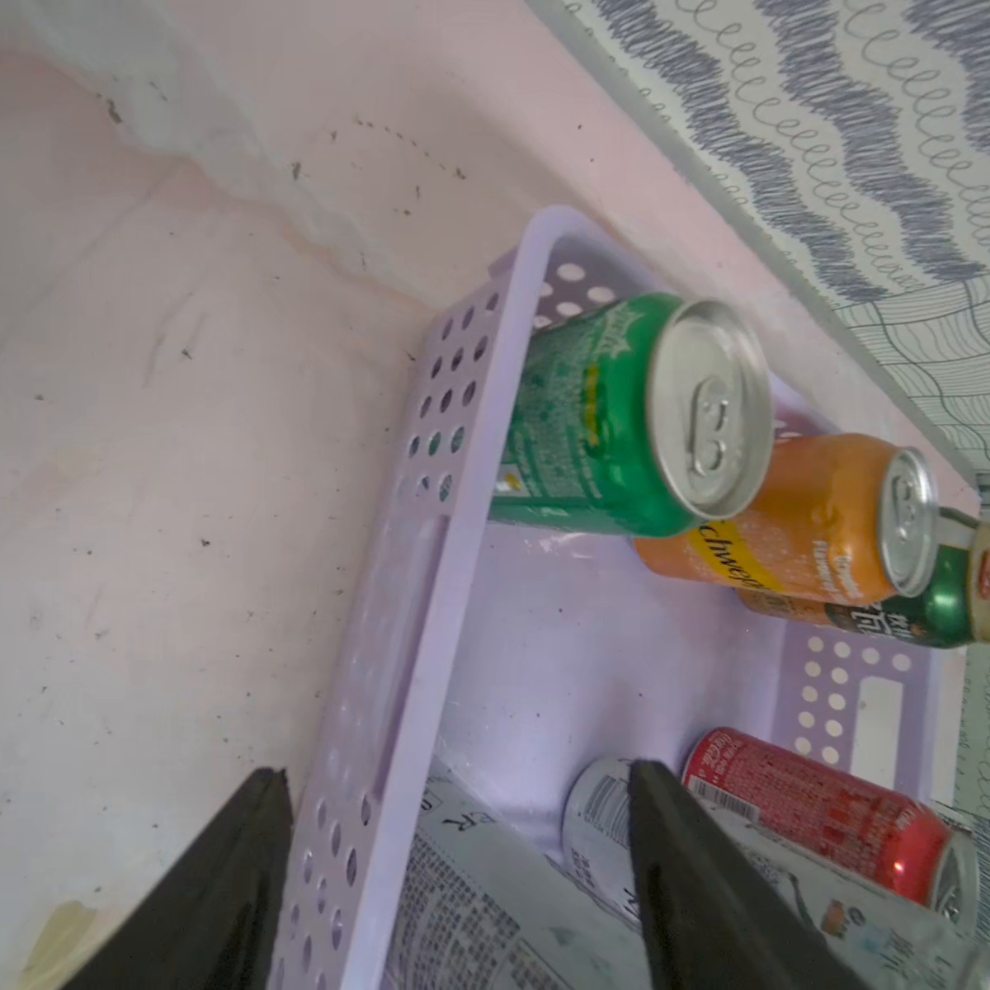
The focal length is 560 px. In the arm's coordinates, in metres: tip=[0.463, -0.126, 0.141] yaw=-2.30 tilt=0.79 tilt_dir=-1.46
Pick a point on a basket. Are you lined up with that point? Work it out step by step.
Basket: pixel (461, 548)
Spot straight below the gripper: (268, 663)
Offset right in the picture ~ 0.026 m
Offset up in the picture ~ 0.039 m
Picture right, in the arm's axes = (cos(yaw), sin(yaw)) = (cos(-2.30), sin(-2.30)) = (-0.666, -0.746)
Picture up, in the arm's axes = (-sin(yaw), cos(yaw)) = (0.746, -0.666)
Move = offset right * picture right + offset up * picture up = 0.026 * (-0.666, -0.746) + 0.039 * (0.746, -0.666) = (0.012, -0.045) m
Target = tip + move = (0.463, -0.126) + (0.012, -0.045) = (0.475, -0.171) m
Distance to move = sqrt(0.012**2 + (-0.045)**2) = 0.047 m
Lined up (within 0.02 m)? 0.047 >= 0.02, so no
